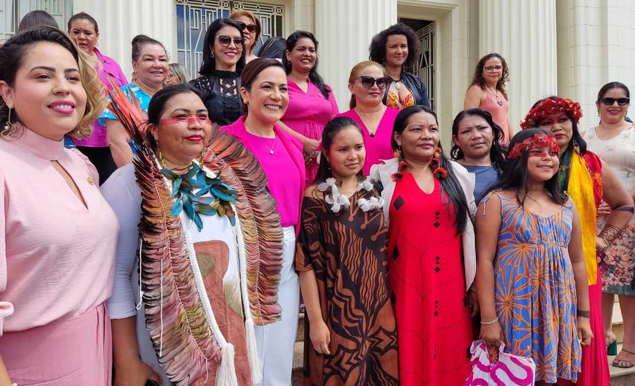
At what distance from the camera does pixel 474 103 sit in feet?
17.6

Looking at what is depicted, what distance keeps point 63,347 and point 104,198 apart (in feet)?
1.92

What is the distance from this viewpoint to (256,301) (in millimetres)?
2395

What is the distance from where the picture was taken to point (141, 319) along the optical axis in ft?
6.92

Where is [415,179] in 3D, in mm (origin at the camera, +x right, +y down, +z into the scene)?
(559, -79, 3088)

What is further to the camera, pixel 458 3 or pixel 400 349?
pixel 458 3

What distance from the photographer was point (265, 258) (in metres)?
2.47

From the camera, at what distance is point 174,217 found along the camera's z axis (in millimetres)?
2111

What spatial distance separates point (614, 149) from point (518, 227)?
1.96m

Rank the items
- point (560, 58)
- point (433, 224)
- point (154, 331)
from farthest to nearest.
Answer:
point (560, 58), point (433, 224), point (154, 331)

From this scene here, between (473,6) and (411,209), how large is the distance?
6766mm

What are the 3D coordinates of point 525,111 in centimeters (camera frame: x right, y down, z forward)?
(287, -113, 748)

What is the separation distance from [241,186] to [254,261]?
353 millimetres

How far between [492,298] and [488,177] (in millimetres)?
843

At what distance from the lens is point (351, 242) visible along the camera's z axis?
2830 millimetres

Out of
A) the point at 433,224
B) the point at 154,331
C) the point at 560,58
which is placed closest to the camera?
the point at 154,331

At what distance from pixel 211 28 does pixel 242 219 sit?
75.6 inches

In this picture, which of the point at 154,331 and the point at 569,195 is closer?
the point at 154,331

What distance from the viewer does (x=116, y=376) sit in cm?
204

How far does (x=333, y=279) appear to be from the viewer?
285 centimetres

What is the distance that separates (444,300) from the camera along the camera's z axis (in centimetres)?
294

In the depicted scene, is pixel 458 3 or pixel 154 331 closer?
pixel 154 331

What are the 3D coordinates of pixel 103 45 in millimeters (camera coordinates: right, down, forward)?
(-1918, -1322, 4855)
